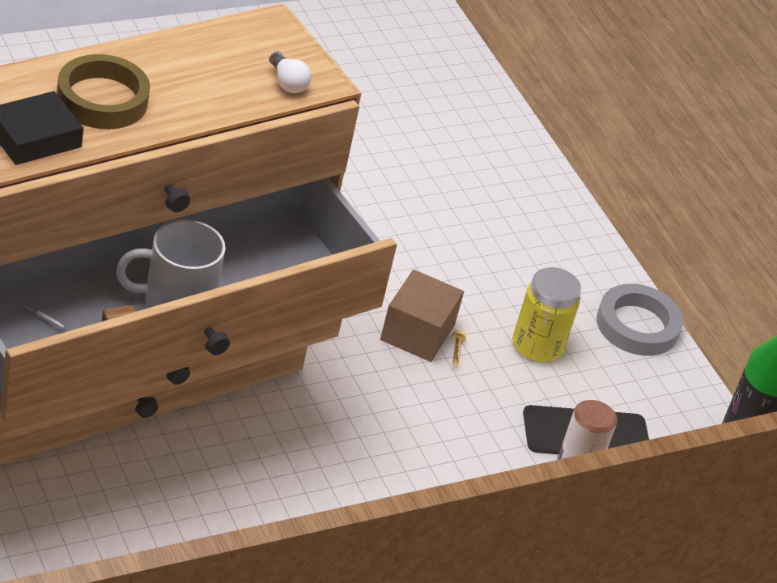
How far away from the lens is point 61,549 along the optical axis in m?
2.470

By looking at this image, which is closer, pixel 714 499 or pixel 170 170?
pixel 714 499

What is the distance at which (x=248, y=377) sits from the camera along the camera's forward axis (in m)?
2.685

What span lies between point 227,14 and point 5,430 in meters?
1.042

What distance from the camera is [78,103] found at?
2314mm

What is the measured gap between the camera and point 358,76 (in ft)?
10.520

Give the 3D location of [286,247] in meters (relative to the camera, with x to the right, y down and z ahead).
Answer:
(-0.120, -0.052, 2.567)

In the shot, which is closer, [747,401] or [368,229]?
[368,229]

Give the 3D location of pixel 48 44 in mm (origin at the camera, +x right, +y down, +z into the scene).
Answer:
(-490, -356, 3131)

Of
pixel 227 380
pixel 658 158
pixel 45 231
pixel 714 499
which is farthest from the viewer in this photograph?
pixel 658 158

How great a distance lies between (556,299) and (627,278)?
258 mm

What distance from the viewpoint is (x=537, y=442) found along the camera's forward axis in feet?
8.910

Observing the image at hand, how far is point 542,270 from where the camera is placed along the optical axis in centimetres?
279.3

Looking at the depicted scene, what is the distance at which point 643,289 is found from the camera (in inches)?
115.66

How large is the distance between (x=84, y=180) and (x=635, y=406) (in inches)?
34.06

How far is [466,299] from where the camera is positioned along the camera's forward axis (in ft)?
9.503

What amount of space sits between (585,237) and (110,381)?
0.915 meters
